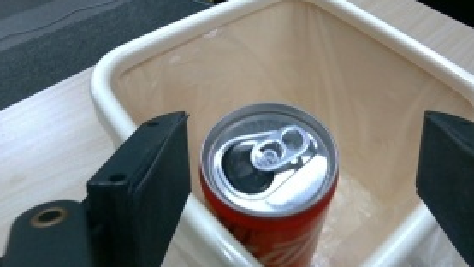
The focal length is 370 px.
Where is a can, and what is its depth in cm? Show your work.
Location: (267, 158)
Endpoints: (201, 165), (327, 207)
Size in the image = √((327 − 201)² + (207 − 165)²) = 133 px
Real size ≈ 5.1 cm
Depth = focal length × real size ÷ size in the image = 370 × 5.1 ÷ 133 = 14.2 cm
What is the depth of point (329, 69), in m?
0.261
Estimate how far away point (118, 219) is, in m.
0.066
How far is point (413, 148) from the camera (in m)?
0.241
